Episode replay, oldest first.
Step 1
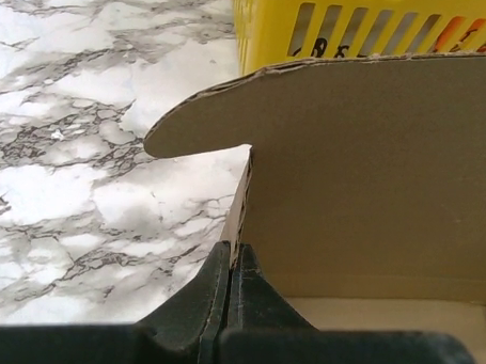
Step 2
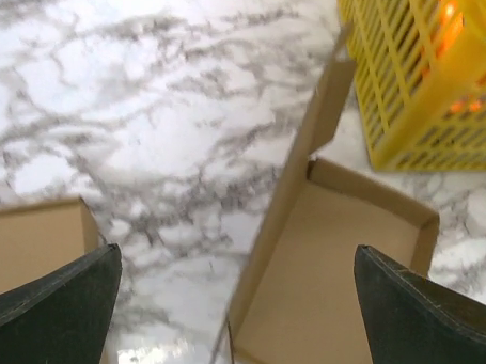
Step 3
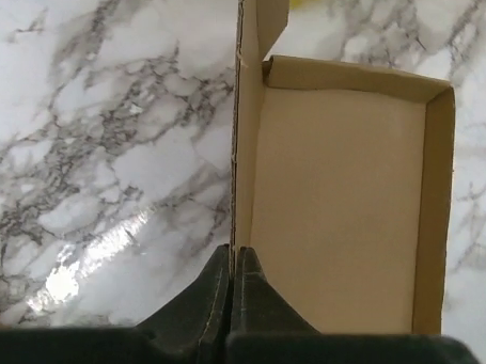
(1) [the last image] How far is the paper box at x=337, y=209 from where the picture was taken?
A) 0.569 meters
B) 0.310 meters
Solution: B)
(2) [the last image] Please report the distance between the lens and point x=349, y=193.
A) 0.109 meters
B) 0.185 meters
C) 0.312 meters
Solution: C)
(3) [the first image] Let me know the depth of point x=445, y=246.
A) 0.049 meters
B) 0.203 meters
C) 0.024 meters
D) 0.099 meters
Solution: B)
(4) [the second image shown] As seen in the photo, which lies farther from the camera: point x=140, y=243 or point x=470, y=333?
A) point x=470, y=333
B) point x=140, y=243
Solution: B)
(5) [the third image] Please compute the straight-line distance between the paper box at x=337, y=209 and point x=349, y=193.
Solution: 0.016 meters
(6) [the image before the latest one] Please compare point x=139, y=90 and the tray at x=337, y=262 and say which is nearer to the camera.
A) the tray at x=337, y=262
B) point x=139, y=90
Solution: A)
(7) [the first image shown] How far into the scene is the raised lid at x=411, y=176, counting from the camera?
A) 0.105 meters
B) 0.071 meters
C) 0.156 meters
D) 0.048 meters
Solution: C)
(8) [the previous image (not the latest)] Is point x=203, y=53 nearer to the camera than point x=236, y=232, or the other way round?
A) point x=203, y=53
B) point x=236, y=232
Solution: B)
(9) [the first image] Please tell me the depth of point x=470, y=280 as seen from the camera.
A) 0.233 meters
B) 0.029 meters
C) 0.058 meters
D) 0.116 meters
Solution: A)
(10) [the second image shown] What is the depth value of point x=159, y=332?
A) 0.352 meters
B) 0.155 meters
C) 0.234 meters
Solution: A)
